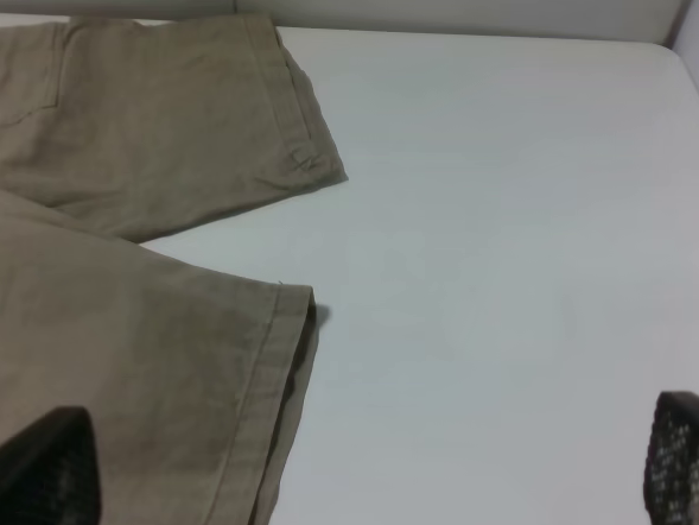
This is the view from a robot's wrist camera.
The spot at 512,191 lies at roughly 55.2 centimeters from the camera.
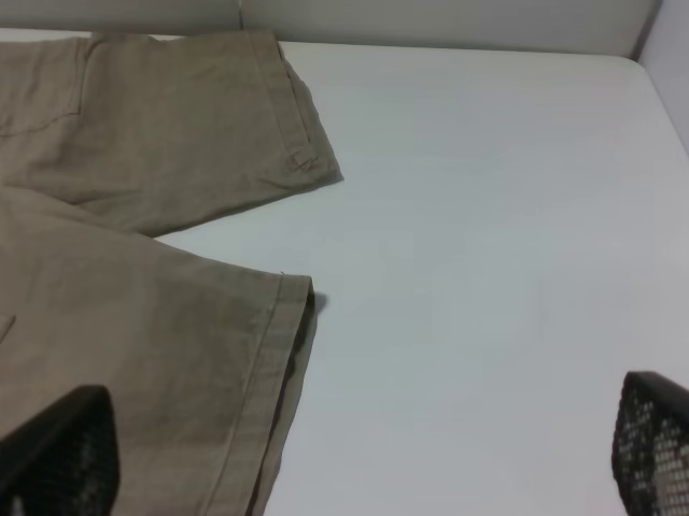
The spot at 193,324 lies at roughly 43.8 centimeters from the camera.
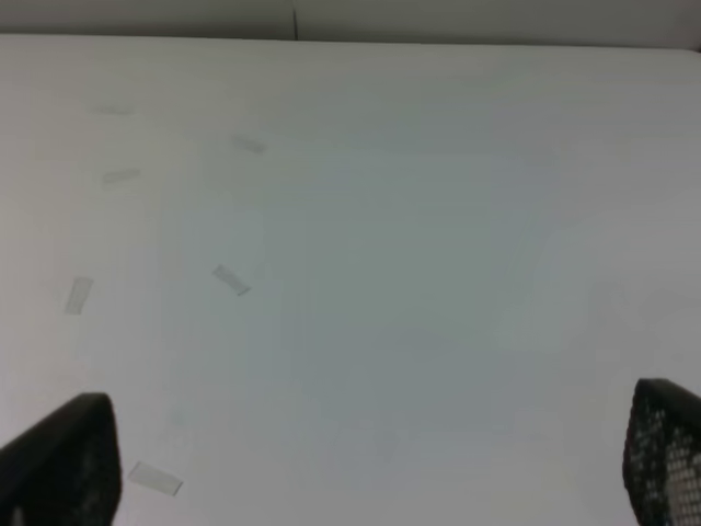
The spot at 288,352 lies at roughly 44.1 centimeters from the camera.
